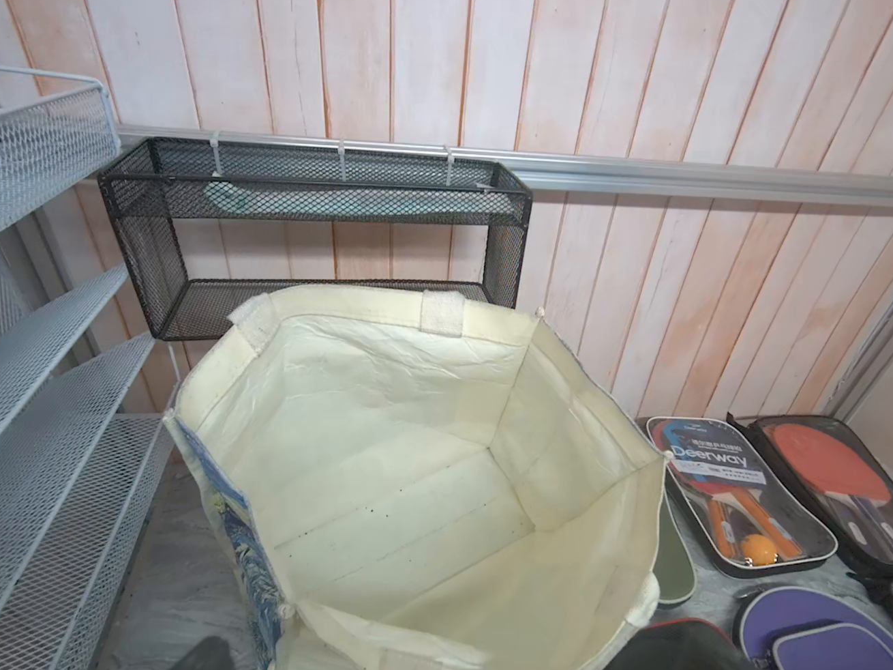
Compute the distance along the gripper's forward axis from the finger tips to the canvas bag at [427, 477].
About 34.1 cm.
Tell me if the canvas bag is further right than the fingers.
No.
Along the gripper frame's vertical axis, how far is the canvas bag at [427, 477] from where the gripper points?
21.4 cm down.
